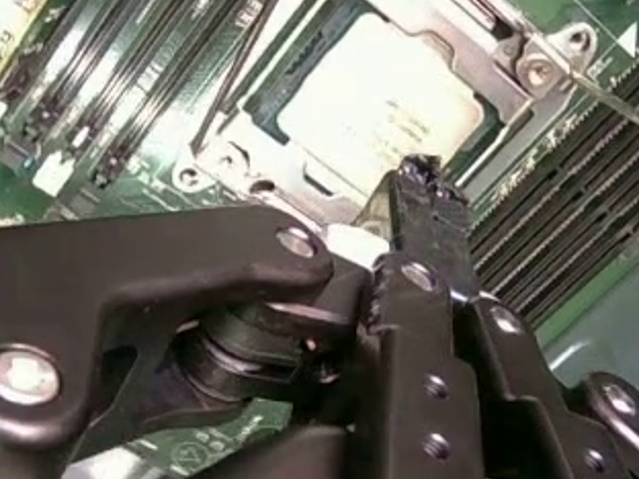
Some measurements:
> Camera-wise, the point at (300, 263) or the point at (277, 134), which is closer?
point at (300, 263)
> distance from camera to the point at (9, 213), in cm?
23.3
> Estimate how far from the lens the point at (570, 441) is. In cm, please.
9.4
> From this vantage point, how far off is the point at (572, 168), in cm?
22.1
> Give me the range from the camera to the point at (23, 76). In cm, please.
20.6
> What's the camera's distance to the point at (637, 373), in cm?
21.3
